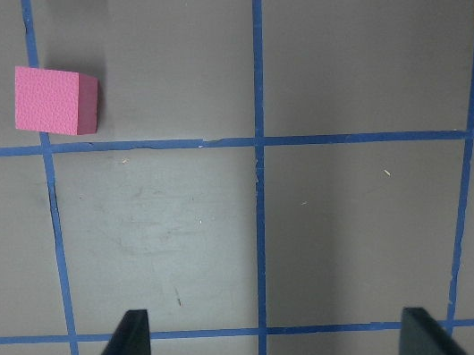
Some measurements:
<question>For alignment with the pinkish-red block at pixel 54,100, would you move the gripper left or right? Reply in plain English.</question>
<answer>The lateral correction needed for the pinkish-red block at pixel 54,100 is to the left.</answer>
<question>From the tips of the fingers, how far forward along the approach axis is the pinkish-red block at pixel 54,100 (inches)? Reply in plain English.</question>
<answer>The along-axis distance from the fingertips to the pinkish-red block at pixel 54,100 works out to 10.4 in.</answer>
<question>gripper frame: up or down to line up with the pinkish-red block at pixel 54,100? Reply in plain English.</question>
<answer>In the gripper frame, pointing straight at the pinkish-red block at pixel 54,100 requires the gripper to move up.</answer>
